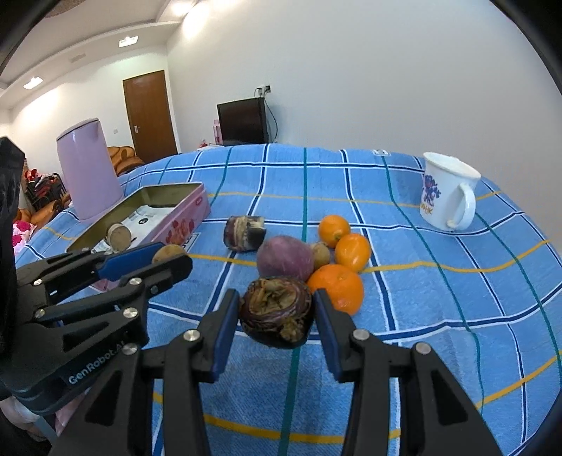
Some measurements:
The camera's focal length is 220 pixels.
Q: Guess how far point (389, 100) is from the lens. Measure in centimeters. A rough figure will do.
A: 92 cm.
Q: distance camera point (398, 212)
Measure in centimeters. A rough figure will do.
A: 29 cm.
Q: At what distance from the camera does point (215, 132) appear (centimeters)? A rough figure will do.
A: 235 cm.
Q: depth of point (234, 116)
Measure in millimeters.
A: 1859 mm.
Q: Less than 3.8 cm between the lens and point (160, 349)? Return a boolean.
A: False
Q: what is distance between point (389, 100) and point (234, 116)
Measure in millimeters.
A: 1480 mm.
